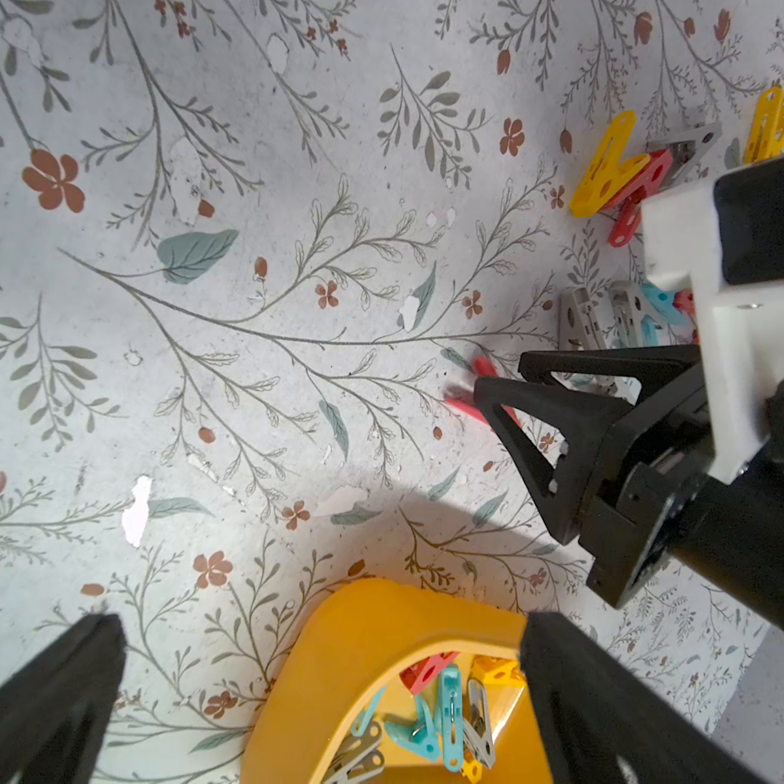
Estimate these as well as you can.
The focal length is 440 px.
Exercise: find the lateral displacement from the fingertips to the yellow clothespin at x=610, y=172. [cm] Count right as positive.
15.0
For a straight-on approach to the teal-blue clothespin at x=419, y=739, what lateral and vertical repositioning does the gripper need first, in cm? Use signs: + is right and down.
[5.5, 23.0]
How far ahead of your fingertips is the yellow clothespin at x=610, y=172, counting only the way the gripper faces, in cm?
19.8
Along the approach direction, how far must the gripper still advance to reach the teal-blue clothespin at x=419, y=739, in cm?
9.5
